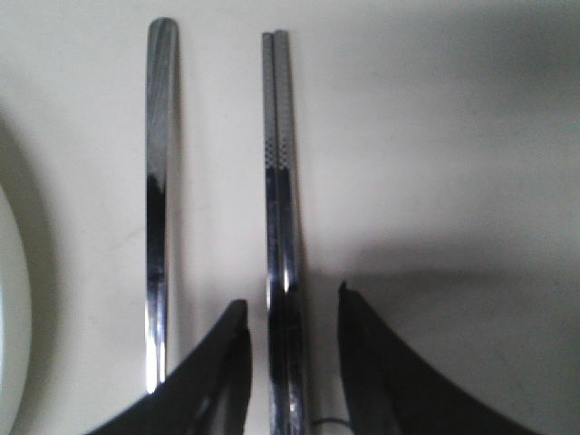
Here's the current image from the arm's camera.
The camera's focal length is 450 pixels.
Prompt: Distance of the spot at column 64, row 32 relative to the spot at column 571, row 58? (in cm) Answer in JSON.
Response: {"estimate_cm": 15.3}

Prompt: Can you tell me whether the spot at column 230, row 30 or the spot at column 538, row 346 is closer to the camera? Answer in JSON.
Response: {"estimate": "spot at column 538, row 346"}

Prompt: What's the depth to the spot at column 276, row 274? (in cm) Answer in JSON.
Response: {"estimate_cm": 13.1}

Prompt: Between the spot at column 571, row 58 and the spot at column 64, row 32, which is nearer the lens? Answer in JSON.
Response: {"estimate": "spot at column 571, row 58"}

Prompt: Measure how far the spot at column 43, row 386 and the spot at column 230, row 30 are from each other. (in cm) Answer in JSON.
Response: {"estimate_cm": 13.4}

